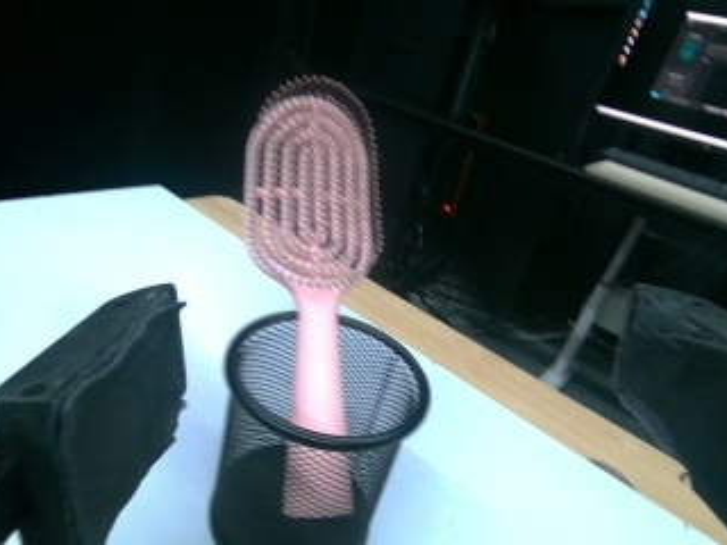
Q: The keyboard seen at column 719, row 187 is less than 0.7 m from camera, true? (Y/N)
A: N.
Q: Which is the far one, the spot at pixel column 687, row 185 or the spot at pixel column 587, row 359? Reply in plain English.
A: Looks like the spot at pixel column 587, row 359.
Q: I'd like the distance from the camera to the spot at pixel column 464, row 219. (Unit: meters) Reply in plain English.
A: The depth is 2.01 m.
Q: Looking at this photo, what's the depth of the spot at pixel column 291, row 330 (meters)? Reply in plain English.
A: It's 0.24 m away.
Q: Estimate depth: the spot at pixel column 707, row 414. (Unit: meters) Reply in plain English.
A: Somewhere near 0.07 m.
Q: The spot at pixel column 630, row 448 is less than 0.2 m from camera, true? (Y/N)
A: N.
